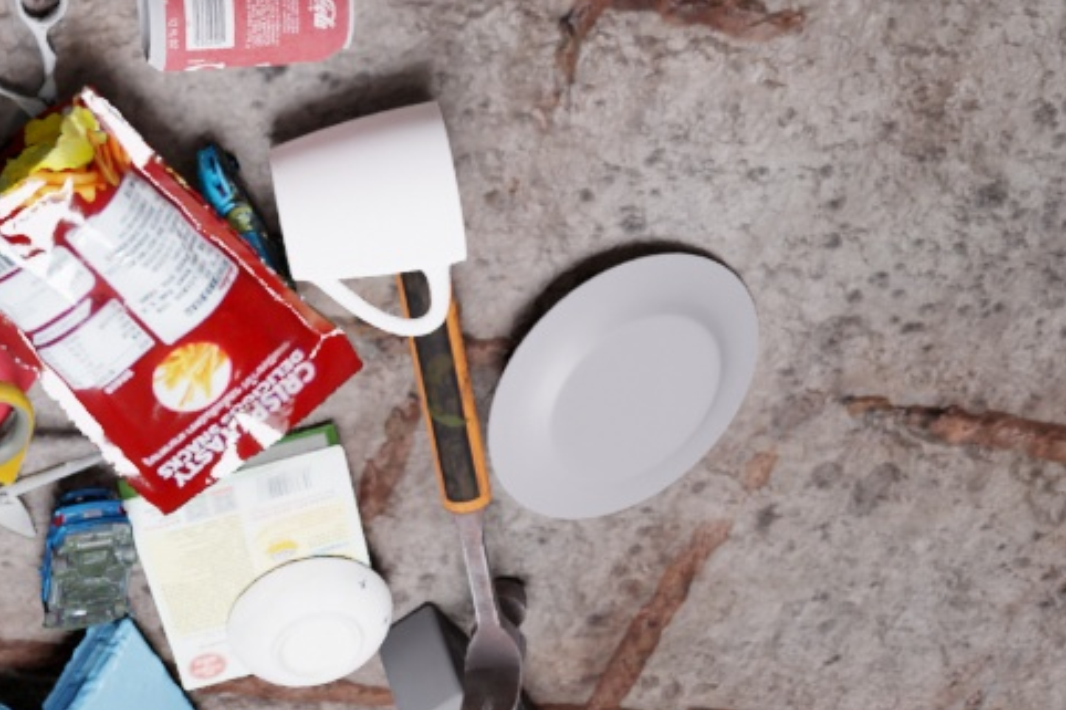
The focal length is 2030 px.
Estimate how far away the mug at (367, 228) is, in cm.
103.4
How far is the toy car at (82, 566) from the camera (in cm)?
118.1
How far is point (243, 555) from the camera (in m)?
1.210
